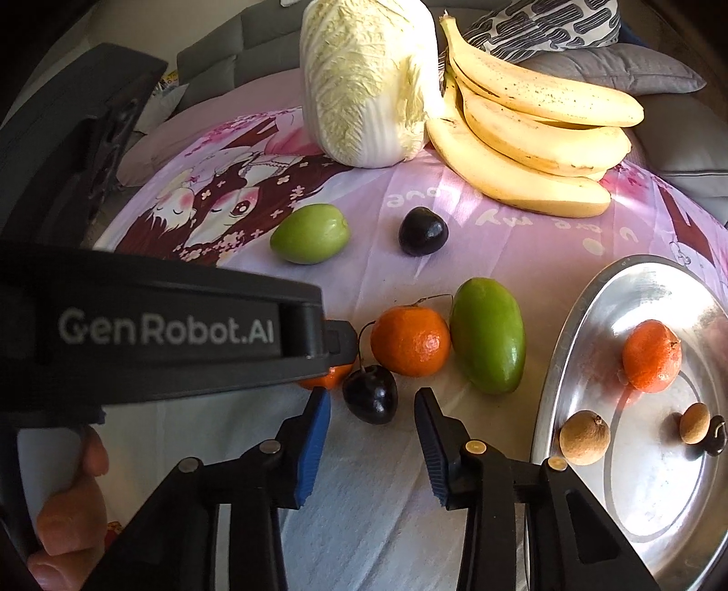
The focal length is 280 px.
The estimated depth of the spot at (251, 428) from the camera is 13 cm.
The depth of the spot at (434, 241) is 16 cm.
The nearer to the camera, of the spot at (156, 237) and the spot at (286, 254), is the spot at (286, 254).
